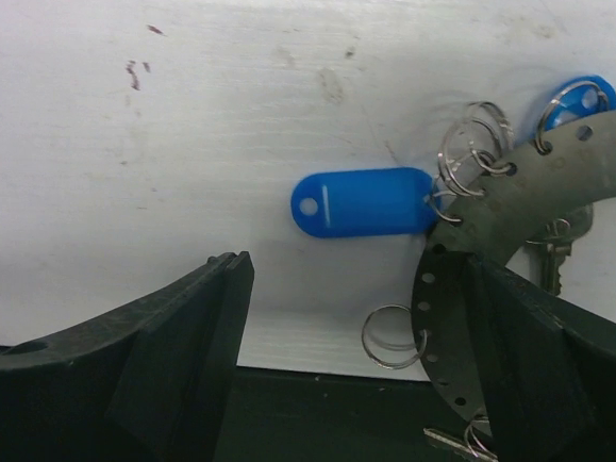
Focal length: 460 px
Poking the blue plastic tag at pixel (347, 203) so it drifts toward the silver key at pixel (566, 228): left or right side, as the camera sees it? Answer: left
Someone faces the lens and wants the blue plastic tag at pixel (347, 203). Starting from the silver key at pixel (566, 228), which way should they reach, their right or left? Answer: right
